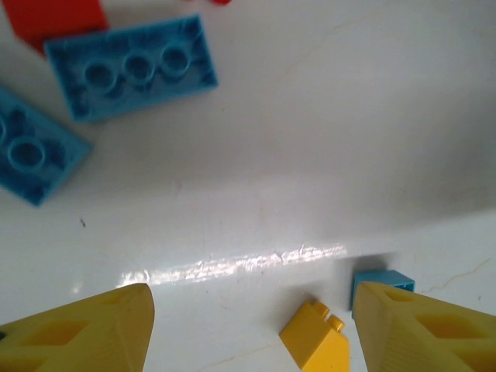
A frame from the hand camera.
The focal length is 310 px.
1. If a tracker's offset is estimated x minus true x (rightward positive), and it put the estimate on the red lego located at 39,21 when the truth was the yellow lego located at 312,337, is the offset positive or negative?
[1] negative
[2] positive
1
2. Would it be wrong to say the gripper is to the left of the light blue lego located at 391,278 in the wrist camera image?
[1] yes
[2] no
2
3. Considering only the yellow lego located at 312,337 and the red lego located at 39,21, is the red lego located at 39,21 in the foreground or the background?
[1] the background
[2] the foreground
2
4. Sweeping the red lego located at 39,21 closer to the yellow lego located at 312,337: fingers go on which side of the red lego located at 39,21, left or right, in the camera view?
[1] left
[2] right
1
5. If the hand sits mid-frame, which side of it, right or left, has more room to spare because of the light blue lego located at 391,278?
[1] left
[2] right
1
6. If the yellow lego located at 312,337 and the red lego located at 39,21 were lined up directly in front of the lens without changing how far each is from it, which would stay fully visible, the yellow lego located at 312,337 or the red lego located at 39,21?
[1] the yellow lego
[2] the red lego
2
